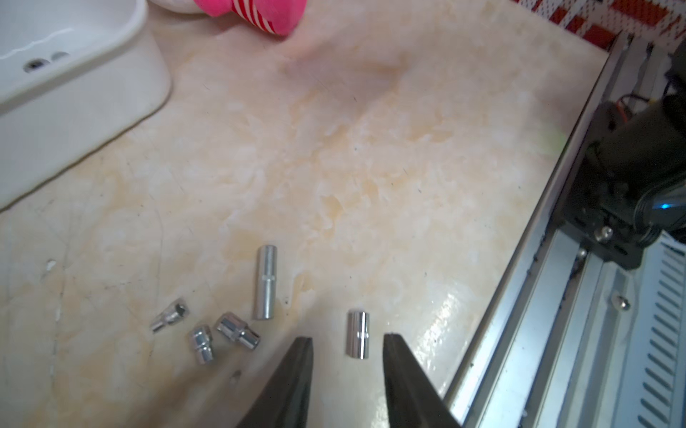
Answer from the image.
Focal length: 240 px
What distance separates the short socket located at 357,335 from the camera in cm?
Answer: ~16.0cm
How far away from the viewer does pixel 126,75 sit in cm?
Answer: ~17.6cm
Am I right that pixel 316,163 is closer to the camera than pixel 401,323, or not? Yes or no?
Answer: no
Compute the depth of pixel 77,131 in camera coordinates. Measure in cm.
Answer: ~17.2cm
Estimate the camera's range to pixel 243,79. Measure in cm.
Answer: ~24.8cm
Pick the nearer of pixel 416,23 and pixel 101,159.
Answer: pixel 101,159
